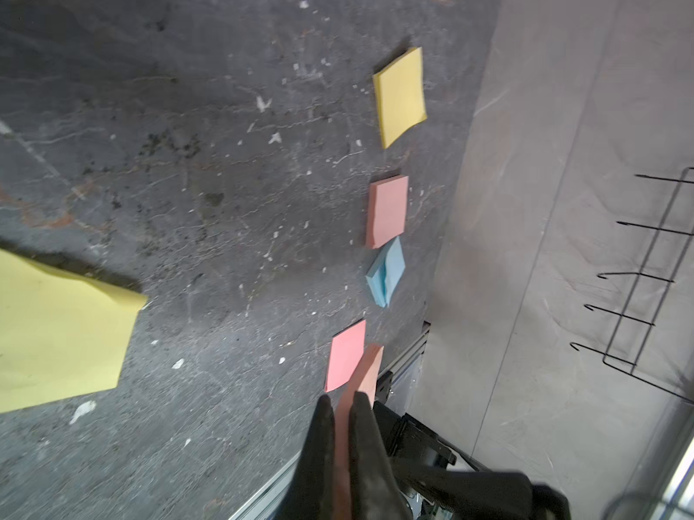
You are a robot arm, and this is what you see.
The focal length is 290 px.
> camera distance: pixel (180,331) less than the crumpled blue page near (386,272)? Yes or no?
Yes
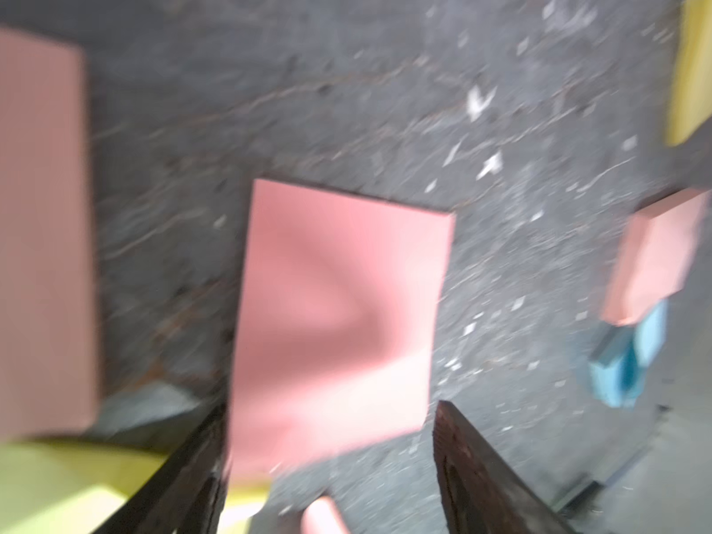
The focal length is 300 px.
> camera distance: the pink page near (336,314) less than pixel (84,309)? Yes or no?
No
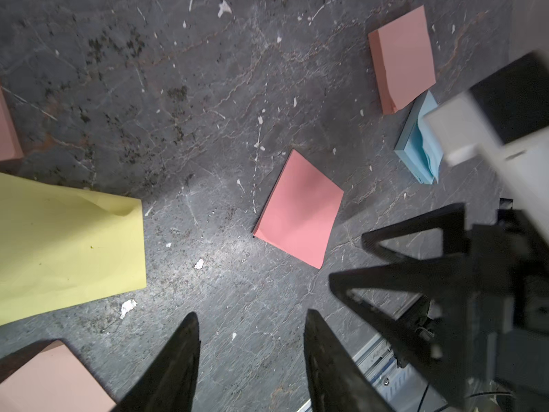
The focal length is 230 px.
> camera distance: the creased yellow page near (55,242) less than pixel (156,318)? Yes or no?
Yes
